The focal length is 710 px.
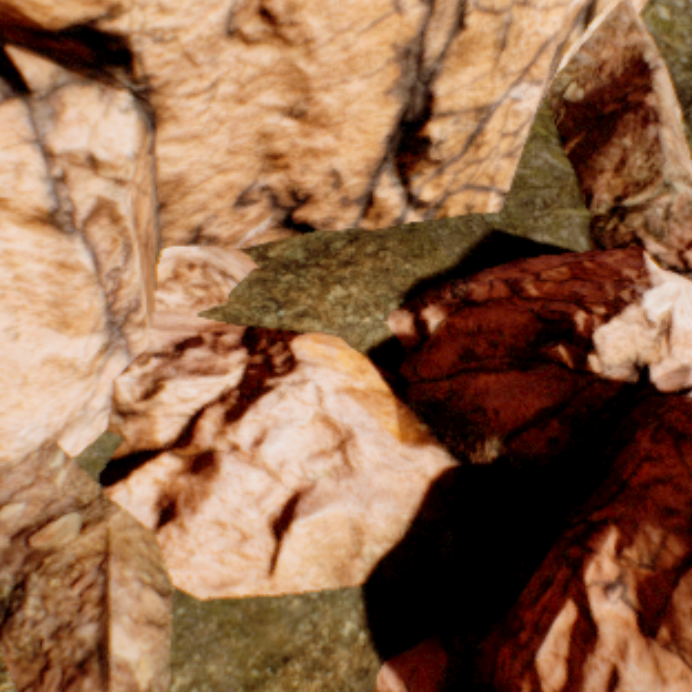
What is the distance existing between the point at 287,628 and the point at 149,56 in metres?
10.4

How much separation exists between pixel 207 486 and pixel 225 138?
678 centimetres

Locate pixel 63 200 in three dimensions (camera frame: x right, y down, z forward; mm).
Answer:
(-4548, -2450, 12698)

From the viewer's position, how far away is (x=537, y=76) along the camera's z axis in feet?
56.0

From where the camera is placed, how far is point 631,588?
12.5 meters

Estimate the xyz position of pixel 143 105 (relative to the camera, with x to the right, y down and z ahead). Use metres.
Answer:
(-3.34, -4.14, 12.74)

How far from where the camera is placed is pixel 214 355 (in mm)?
15413

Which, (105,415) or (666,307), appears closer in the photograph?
(105,415)

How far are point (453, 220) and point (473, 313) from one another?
431cm

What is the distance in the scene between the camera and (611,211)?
71.0 feet

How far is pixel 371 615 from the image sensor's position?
14438mm

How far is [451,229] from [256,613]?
1164 centimetres

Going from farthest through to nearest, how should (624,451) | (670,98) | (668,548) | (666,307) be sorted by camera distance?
(670,98) > (666,307) > (624,451) > (668,548)

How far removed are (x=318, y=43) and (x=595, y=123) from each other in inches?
526

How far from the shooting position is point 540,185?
72.6 ft

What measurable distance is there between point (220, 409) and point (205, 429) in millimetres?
533

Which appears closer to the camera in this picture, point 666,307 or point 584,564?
point 584,564

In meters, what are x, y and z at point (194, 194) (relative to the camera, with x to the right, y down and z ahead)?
(-3.05, -3.23, 15.59)

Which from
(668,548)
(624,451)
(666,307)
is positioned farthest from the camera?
(666,307)

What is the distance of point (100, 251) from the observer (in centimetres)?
1310

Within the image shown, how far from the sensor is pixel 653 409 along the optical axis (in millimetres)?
14850

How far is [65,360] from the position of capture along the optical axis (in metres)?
13.5

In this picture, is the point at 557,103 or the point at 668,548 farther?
the point at 557,103
